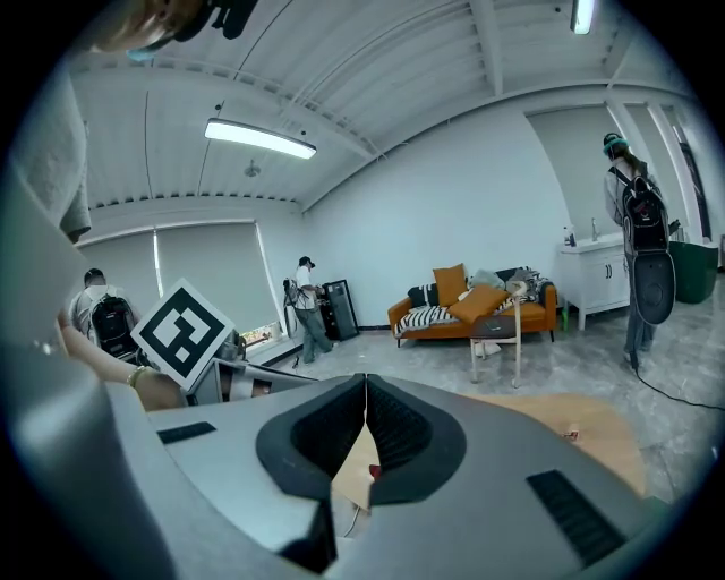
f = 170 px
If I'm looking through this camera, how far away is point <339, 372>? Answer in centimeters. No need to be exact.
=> 189 centimeters
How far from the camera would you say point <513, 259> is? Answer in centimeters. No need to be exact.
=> 161 centimeters
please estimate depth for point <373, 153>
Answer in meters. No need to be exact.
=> 2.12 meters
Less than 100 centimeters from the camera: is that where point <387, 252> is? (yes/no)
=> no
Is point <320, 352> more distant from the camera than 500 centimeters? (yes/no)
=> no
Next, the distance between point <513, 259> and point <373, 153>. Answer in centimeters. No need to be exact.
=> 238 centimeters
